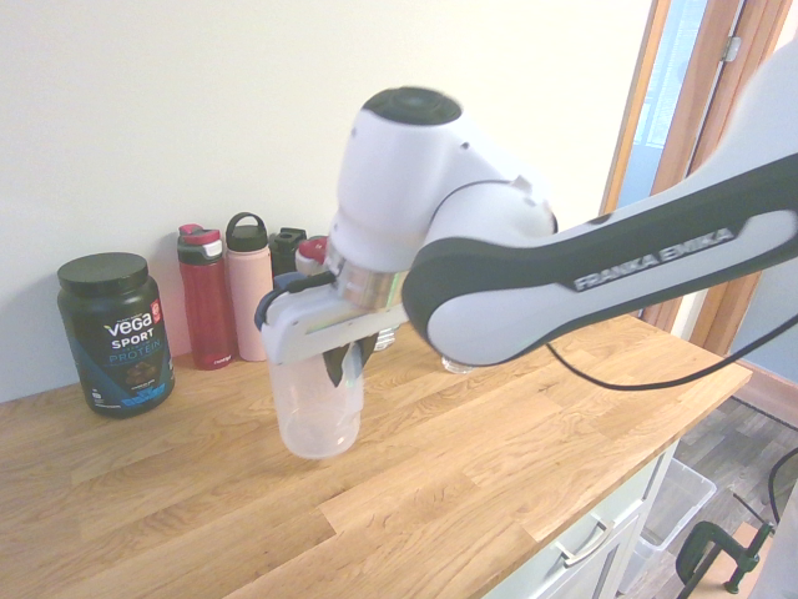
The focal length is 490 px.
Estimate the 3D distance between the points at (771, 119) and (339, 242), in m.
0.29
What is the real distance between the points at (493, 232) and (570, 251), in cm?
5.5
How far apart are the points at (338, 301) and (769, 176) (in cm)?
32.0
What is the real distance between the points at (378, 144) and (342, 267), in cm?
11.9
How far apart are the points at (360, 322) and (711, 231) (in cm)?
31.5
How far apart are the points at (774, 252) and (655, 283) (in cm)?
5.9
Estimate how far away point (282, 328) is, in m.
0.43
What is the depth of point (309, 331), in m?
0.45
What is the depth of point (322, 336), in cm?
46.9
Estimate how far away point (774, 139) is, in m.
0.25
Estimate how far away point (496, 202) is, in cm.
34.3
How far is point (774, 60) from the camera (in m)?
0.28
